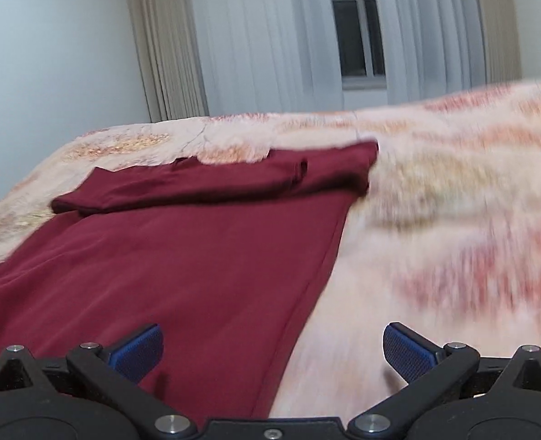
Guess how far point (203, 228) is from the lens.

33 cm

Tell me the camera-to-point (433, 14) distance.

212 cm

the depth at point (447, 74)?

231 cm

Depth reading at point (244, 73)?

264 cm

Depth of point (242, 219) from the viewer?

34 cm

